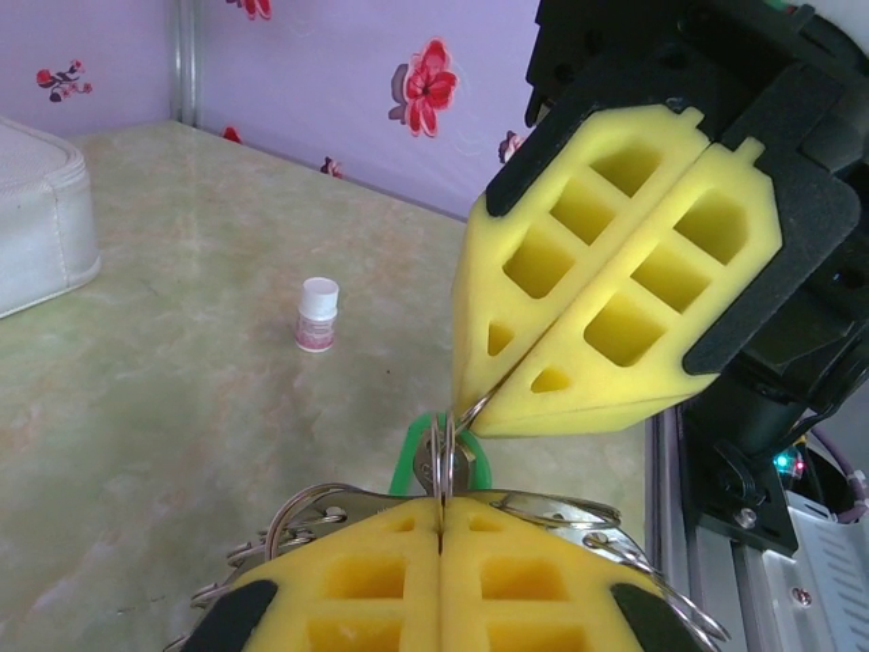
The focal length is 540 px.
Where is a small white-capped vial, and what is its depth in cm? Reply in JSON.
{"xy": [315, 314], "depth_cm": 38.3}
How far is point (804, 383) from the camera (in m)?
0.33
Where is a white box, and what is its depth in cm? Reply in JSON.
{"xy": [34, 218], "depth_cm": 34.3}
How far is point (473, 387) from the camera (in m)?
0.09
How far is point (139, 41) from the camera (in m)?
0.70
